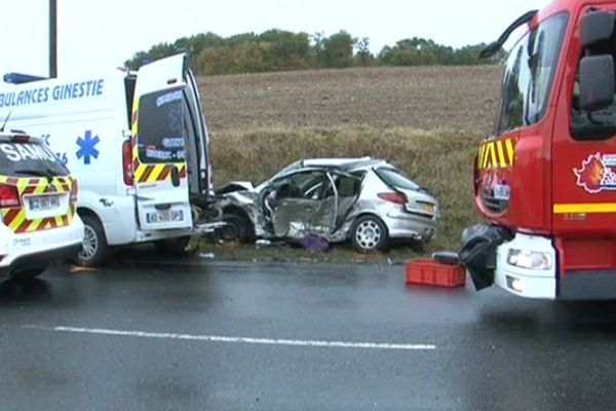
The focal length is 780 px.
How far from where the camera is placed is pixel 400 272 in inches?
409

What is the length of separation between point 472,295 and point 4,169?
5.09m

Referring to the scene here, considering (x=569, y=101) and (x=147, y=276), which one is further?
(x=147, y=276)

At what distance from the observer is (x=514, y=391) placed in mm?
5117

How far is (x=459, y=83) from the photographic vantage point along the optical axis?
101 feet

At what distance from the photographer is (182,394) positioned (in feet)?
16.8

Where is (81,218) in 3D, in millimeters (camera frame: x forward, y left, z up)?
(10469, 3027, -172)

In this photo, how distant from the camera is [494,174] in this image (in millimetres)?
7031

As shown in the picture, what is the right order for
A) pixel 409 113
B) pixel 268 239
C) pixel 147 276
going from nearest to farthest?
1. pixel 147 276
2. pixel 268 239
3. pixel 409 113

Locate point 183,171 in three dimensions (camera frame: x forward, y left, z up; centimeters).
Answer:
(1026, 163, 45)

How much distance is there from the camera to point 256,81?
3431cm

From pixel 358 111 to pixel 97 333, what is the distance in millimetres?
19279

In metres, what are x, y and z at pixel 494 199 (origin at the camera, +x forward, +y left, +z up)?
(6.98, -1.66, 0.05)

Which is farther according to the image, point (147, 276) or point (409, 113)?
point (409, 113)

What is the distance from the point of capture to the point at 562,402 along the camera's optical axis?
4895 mm

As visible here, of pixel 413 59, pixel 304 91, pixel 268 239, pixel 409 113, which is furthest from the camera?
pixel 413 59

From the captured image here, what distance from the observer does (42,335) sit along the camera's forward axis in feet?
22.0

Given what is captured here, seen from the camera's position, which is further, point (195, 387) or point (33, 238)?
point (33, 238)

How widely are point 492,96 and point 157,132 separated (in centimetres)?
1928

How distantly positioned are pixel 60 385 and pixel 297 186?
305 inches

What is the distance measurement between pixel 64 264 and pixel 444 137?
428 inches

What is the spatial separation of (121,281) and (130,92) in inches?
99.0

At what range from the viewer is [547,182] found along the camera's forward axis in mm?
6078
